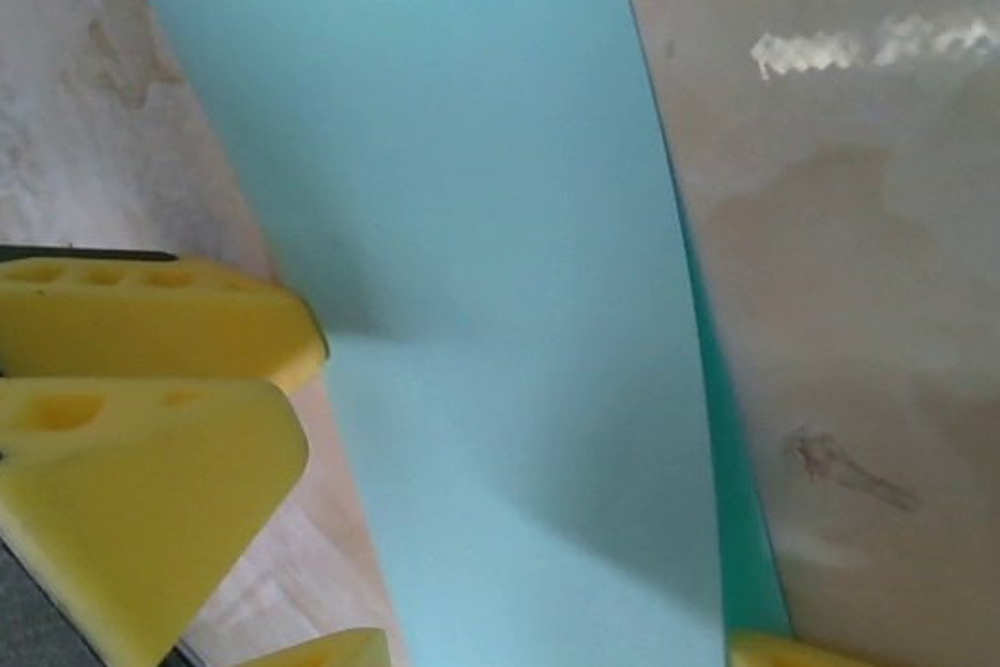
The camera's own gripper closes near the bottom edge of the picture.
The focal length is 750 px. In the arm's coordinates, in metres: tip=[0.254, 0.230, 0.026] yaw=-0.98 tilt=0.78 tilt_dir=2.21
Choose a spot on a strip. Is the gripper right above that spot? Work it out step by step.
Strip: pixel (507, 389)
Where the gripper would land: (636, 593)
Gap right in the picture ≈ -0.024 m
Gap up in the picture ≈ 0.024 m
Picture right, in the arm's axes = (cos(yaw), sin(yaw)) = (cos(-0.98), sin(-0.98)) = (0.557, -0.830)
Picture up, in the arm's axes = (-sin(yaw), cos(yaw)) = (0.830, 0.557)
Move = gap right × picture right + gap up × picture up = -0.024 × (0.557, -0.830) + 0.024 × (0.830, 0.557) = (0.007, 0.033) m
New position = tip + move = (0.254, 0.230) + (0.007, 0.033) = (0.261, 0.263) m
Length of the move = √(0.007² + 0.033²) = 0.034 m
Lined up (within 0.02 m)? 0.034 ≥ 0.02, so no
